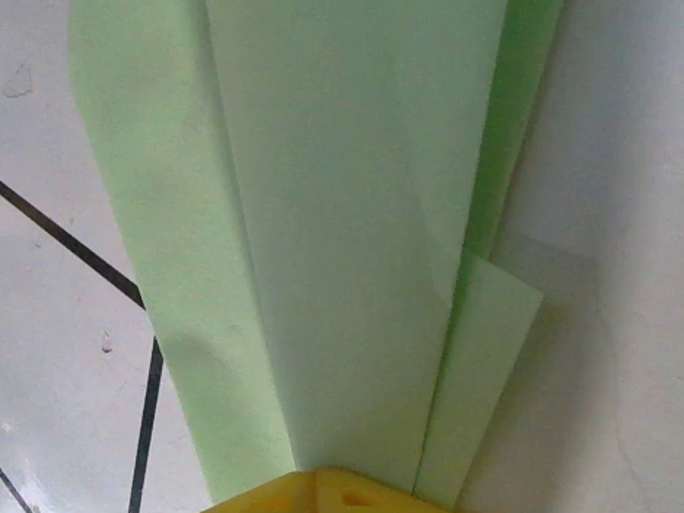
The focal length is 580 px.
> Let me know the depth of the overlapping layers at 334,197. Reply in plain English.
0.08 m or so.
> Camera distance of the spot at pixel 397,128? Reply in plain English.
About 0.07 m from the camera.
> Next, the distance between the spot at pixel 388,181 and the overlapping layers at 334,197. Reply in plain English.
About 0.01 m apart.
> How distant is the spot at pixel 107,63 from the spot at pixel 142,394? Reply in plain English.
About 0.07 m apart.
